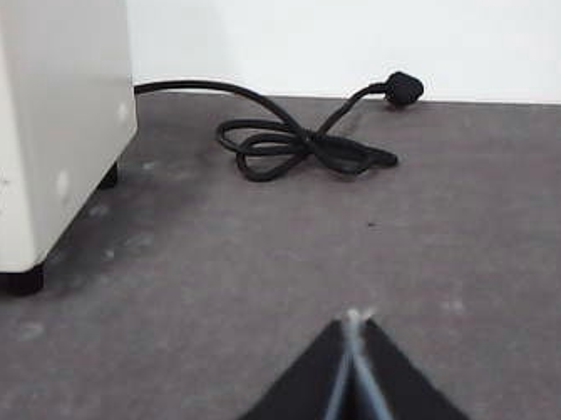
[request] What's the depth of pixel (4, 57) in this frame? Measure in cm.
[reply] It's roughly 35.8 cm from the lens.
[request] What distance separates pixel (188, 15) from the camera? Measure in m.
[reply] Estimated at 0.736 m.
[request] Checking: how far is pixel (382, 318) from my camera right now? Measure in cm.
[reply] Close to 41.3 cm.
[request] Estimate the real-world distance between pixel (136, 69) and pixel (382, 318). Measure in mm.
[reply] ~449 mm
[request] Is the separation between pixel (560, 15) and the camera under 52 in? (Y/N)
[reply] Y
